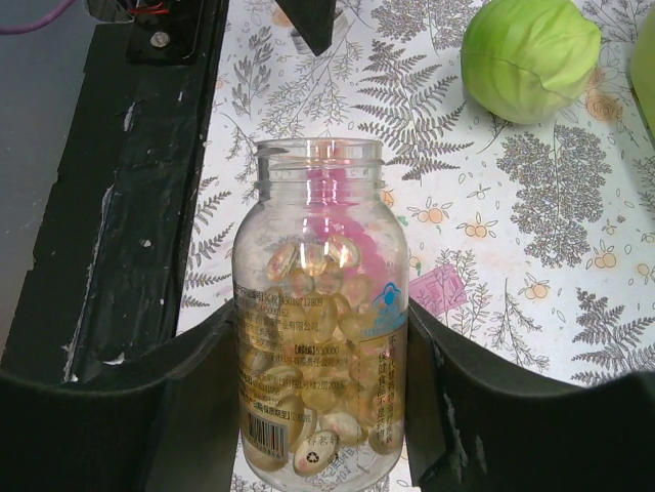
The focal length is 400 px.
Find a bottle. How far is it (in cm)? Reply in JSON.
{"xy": [319, 253], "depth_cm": 9.7}
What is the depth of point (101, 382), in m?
0.07
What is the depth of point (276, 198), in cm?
10.2
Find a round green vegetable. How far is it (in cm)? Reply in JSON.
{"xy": [530, 51], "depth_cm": 26.7}
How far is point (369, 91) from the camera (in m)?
0.36
